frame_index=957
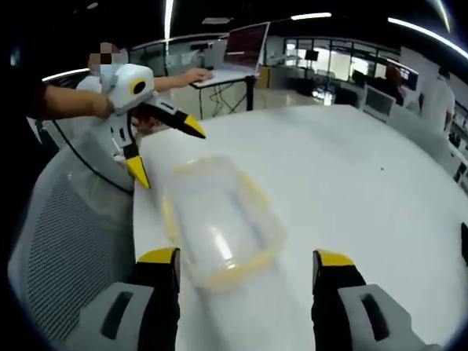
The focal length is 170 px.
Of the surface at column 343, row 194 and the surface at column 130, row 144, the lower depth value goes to the surface at column 130, row 144.
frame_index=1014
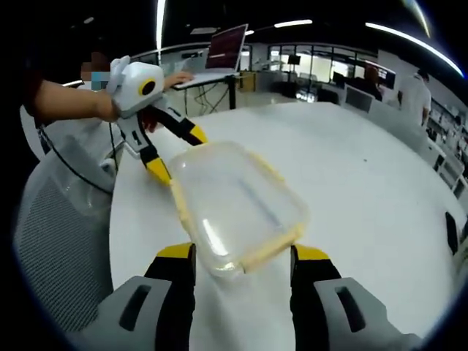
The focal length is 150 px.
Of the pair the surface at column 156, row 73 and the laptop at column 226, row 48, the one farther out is the laptop at column 226, row 48.
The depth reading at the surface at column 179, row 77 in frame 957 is 505 millimeters.
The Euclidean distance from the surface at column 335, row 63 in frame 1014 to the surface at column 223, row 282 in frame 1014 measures 5657 millimeters.
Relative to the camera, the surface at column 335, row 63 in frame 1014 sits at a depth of 3145 millimeters.
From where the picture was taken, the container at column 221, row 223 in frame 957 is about 242 millimeters away.
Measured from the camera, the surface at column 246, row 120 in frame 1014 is 489 millimeters away.
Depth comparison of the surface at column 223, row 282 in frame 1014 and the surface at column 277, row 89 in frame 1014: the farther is the surface at column 277, row 89 in frame 1014.
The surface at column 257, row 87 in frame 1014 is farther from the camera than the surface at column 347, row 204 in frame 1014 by 4239 millimeters.
